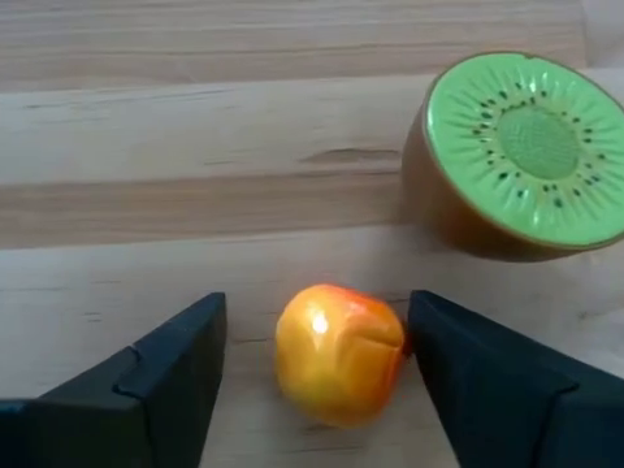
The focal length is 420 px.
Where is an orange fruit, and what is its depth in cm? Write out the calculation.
Pixel: (338, 354)
Edges: (314, 418), (356, 292)
Span in pixels = √((356 − 314)² + (418 − 292)²) = 133 px
Physical span ≈ 2.8 cm
Depth = focal length × physical span ÷ span in pixels = 420 × 2.8 ÷ 133 = 8.8 cm
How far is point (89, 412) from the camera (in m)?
0.044
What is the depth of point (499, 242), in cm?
8.3
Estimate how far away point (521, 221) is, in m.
0.080
